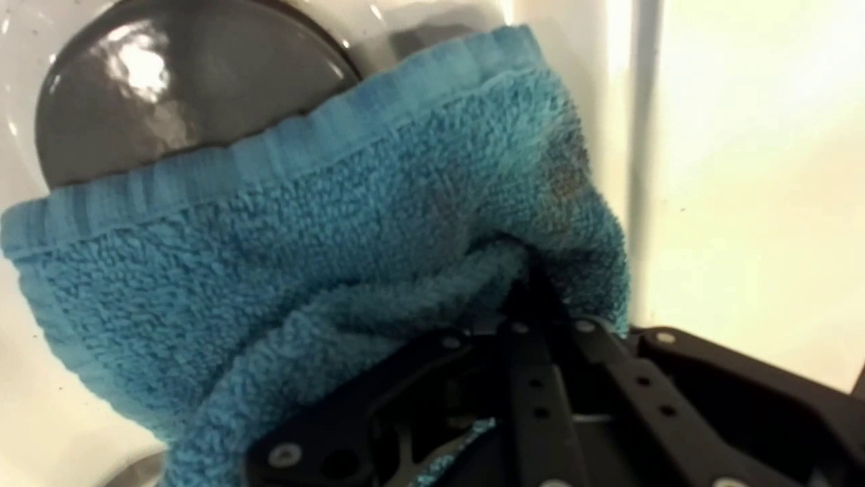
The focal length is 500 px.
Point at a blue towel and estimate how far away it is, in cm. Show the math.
Position in the image: (235, 269)
Edges: (68, 367), (588, 170)
Apparent size = sqrt((588 - 68)^2 + (367 - 170)^2) = 556 px
Actual size ≈ 14.1 cm
Distance = focal length * actual size / apparent size = 500 * 14.1 / 556 = 12.7 cm
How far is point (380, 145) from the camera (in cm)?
11.4
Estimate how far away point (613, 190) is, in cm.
18.0
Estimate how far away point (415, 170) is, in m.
0.12
